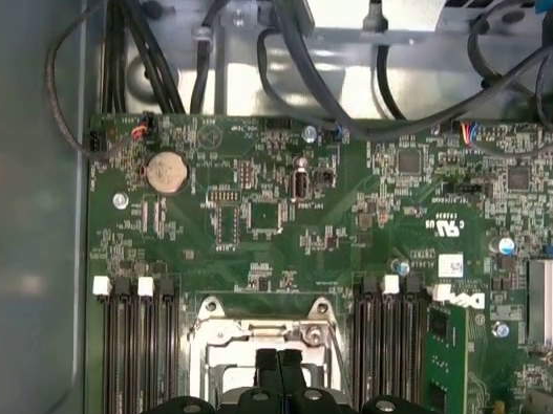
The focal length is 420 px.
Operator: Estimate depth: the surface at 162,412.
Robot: The camera is 10.1 cm from the surface at 162,412.
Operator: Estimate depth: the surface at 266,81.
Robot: The camera is 22.6 cm from the surface at 266,81.
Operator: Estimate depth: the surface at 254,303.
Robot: The camera is 20.9 cm from the surface at 254,303.
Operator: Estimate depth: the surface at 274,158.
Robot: The camera is 21.2 cm from the surface at 274,158.
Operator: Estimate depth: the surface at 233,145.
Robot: The camera is 21.0 cm from the surface at 233,145.
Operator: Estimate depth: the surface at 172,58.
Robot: The camera is 22.5 cm from the surface at 172,58.
